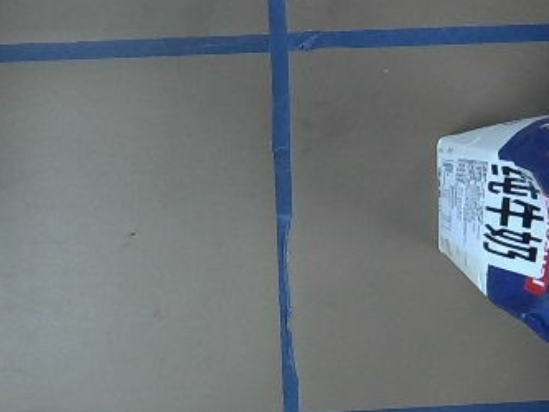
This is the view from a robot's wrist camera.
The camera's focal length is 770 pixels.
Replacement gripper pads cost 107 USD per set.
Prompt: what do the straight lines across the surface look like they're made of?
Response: They look like strips of adhesive tape.

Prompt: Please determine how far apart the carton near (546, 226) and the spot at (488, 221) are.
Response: approx. 4.1cm

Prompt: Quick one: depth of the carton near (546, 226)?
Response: approx. 32.4cm

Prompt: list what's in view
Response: There's a milk pack and some blue tape lines on a brownish surface.

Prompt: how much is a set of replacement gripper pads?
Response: 107 USD

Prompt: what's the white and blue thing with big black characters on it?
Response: a pack of pure milk

